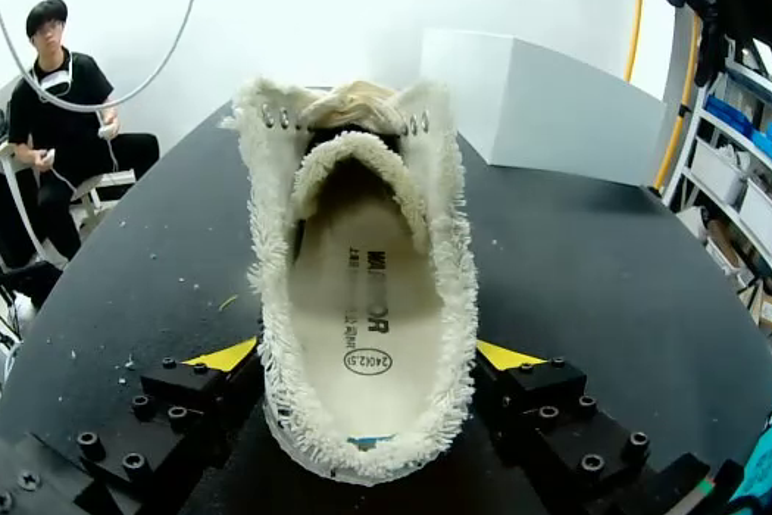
The estimated depth of the shoe from the camera is 0.10 meters.
The breadth of the shoe is about 0.07 meters.
In the real scene, the insole @ (375, 321) and the shoe @ (359, 383) are separated by 0.03 meters, point to point.
